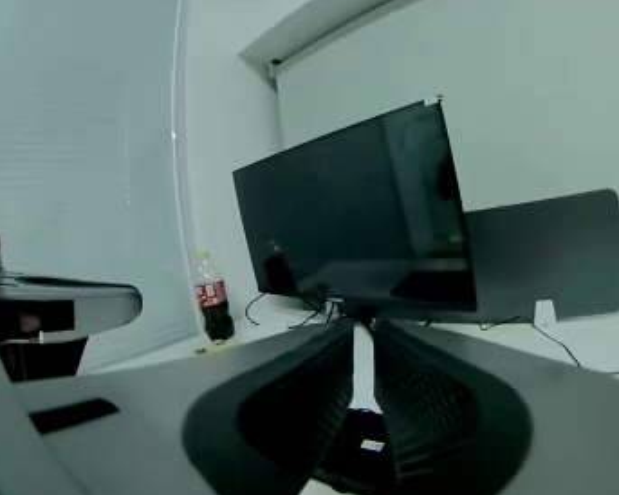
The z-distance from the camera to the spot at pixel (282, 69) is 106.9 cm.
Comparing the spot at pixel (206, 326) with the spot at pixel (497, 326), the nearer to the camera is the spot at pixel (497, 326).
The distance separating the spot at pixel (267, 55) and the spot at pixel (230, 336) is roughly 111.3 cm.
Seen from the camera, the spot at pixel (549, 168) lies further off than the spot at pixel (390, 134) by about 6.9 cm.
